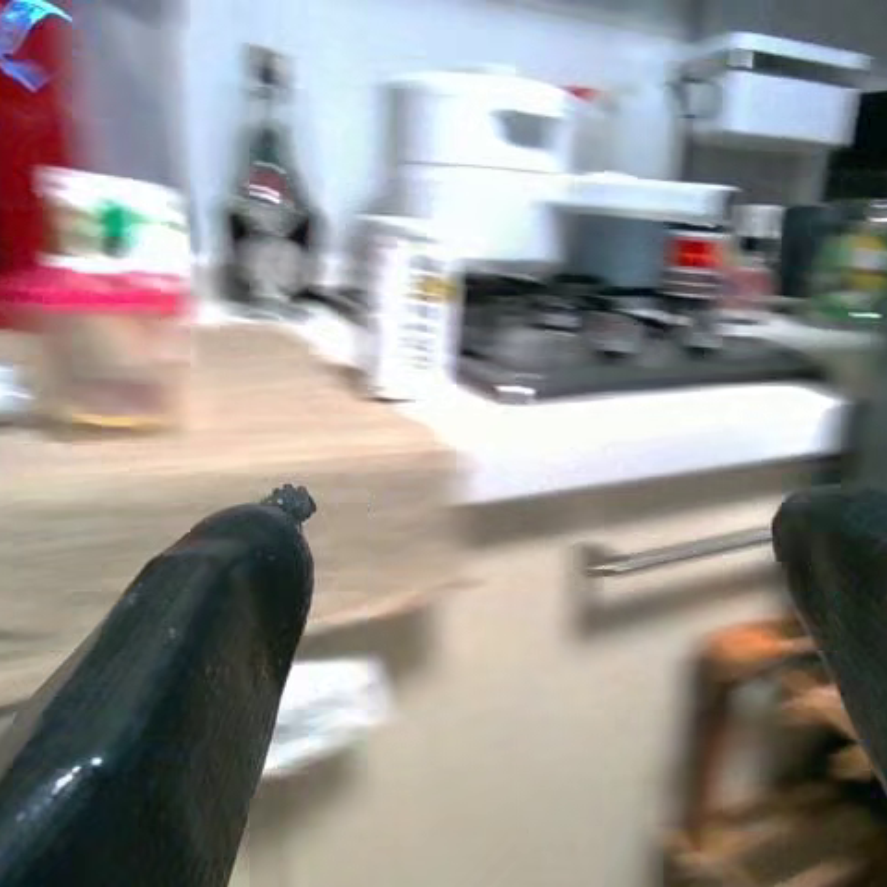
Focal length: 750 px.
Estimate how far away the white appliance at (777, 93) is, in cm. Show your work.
True size ≈ 24.2 cm
Edge pixels: (677, 81), (857, 104)
Size in the image = √((857 − 677)² + (104 − 81)²) = 181 px
Distance from the camera = focal length × true size / size in the image = 750 × 24.2 / 181 = 100.3 cm
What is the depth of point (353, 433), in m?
0.364
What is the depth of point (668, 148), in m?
0.834
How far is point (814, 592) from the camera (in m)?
0.091
